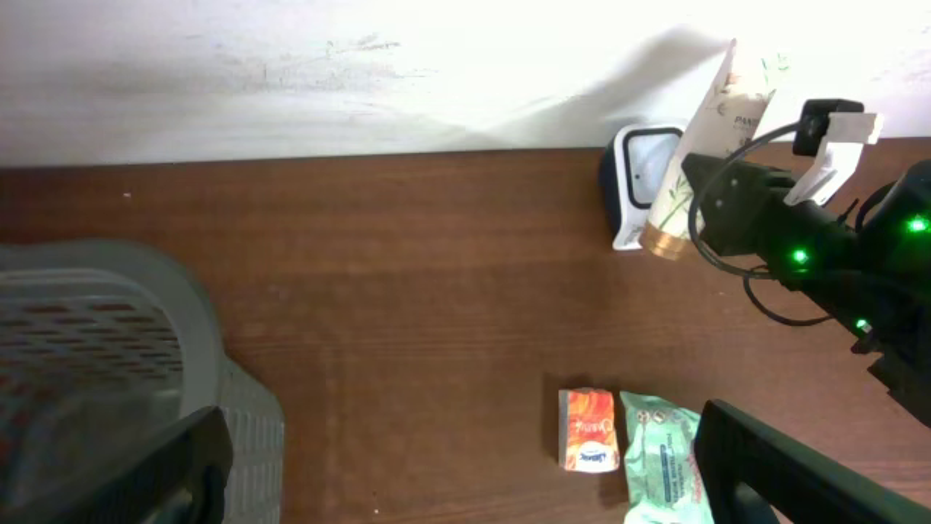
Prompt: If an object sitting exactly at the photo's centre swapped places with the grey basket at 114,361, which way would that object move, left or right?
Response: left

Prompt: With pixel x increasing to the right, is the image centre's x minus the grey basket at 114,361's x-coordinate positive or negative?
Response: positive

